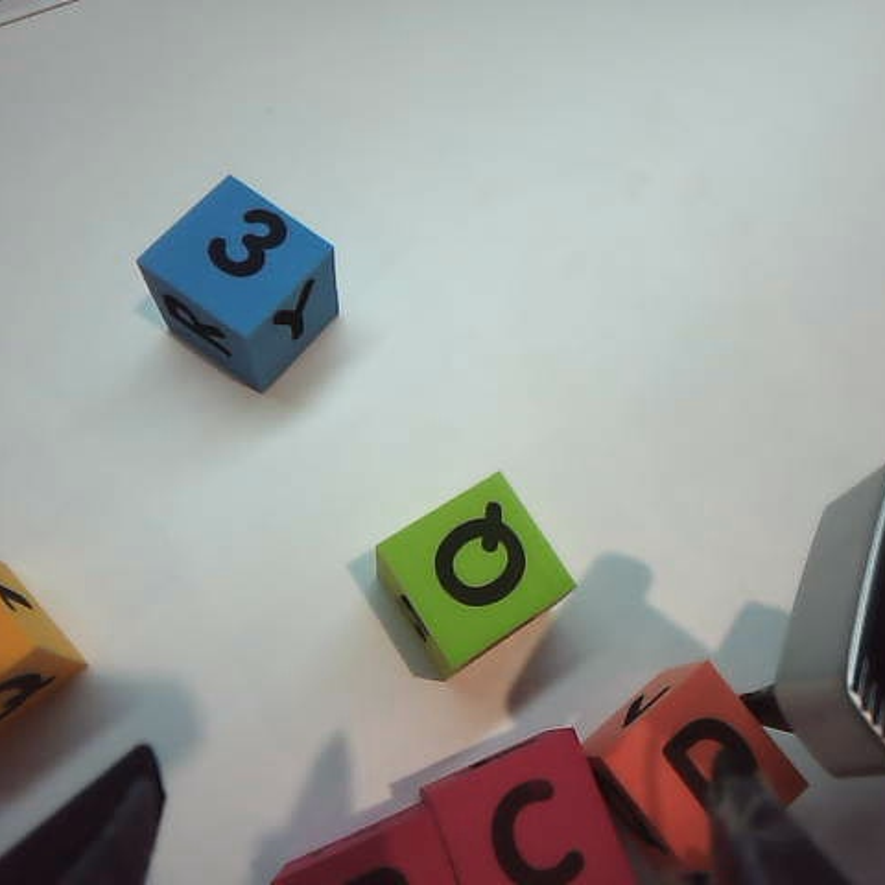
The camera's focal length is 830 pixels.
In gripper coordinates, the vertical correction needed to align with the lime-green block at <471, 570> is 4 inches down.
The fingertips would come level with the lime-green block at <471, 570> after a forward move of 6 inches.
